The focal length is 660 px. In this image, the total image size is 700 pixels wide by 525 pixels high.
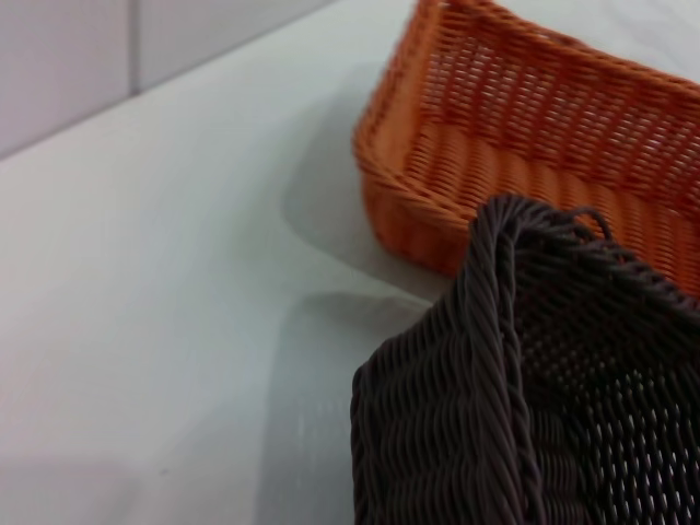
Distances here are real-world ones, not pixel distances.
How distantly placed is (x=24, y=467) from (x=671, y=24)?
0.73 meters

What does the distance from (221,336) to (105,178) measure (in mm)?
137

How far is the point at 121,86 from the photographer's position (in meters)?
0.45

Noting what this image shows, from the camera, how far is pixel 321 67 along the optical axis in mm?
542

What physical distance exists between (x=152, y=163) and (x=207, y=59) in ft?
0.34

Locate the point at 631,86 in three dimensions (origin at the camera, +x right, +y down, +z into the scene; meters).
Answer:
(0.217, -0.134, 0.505)

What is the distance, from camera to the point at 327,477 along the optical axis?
34.8 cm

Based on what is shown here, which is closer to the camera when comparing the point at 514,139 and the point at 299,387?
the point at 299,387

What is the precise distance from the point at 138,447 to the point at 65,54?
0.764 ft

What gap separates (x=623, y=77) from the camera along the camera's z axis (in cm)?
50.2

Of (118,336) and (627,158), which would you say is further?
(627,158)

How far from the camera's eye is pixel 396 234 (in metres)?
0.41

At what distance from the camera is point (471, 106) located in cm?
53.5

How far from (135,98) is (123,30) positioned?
64 mm

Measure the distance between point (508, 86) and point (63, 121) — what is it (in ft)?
1.07

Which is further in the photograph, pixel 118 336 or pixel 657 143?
pixel 657 143

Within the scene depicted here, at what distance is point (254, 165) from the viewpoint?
1.530 ft

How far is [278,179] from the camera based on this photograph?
1.518 feet

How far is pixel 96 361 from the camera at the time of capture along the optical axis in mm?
360

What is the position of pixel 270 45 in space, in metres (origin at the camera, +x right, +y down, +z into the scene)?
(-0.058, -0.178, 0.542)

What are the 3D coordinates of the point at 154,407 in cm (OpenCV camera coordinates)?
(-9.8, 7.5, 35.1)
